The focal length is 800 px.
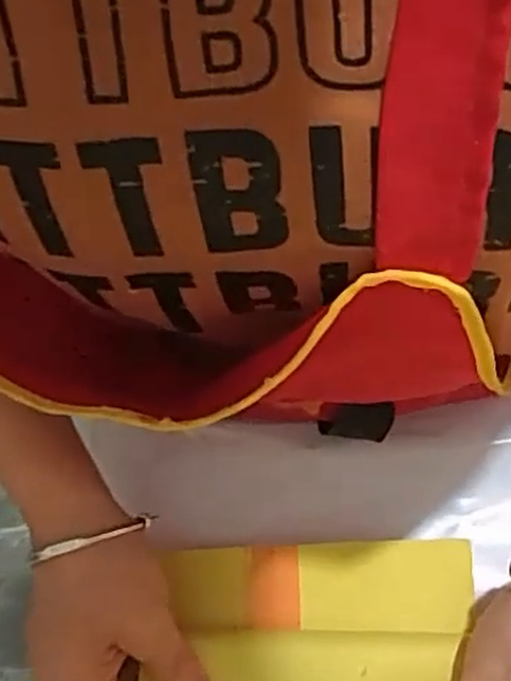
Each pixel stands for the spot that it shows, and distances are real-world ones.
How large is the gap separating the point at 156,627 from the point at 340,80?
10.18 inches

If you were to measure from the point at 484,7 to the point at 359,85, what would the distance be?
0.03 m

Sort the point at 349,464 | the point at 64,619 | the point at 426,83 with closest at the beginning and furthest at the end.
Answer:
the point at 426,83, the point at 64,619, the point at 349,464

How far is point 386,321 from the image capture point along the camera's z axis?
0.23 metres

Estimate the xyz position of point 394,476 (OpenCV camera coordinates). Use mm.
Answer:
(77, 74, 424)

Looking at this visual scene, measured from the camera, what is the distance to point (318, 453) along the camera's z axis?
43.7 centimetres

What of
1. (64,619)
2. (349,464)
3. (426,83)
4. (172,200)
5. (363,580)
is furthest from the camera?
(349,464)

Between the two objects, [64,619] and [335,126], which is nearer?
[335,126]

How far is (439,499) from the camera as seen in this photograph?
409 mm

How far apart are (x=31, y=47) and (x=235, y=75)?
42mm

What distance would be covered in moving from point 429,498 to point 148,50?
0.985 ft

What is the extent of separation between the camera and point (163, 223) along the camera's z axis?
19.7cm

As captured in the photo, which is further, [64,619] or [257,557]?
[257,557]

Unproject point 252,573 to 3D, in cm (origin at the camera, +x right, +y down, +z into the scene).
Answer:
(-0.1, 11.6, 38.8)

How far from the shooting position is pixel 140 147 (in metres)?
0.18

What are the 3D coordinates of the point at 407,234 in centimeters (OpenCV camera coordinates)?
(3.8, -2.5, 19.2)

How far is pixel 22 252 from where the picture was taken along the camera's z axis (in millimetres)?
217

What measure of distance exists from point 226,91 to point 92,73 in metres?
0.03

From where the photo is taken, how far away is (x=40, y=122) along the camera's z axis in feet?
0.60

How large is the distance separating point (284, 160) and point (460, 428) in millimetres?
275

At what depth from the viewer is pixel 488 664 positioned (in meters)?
0.31

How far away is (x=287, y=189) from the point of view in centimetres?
18.9
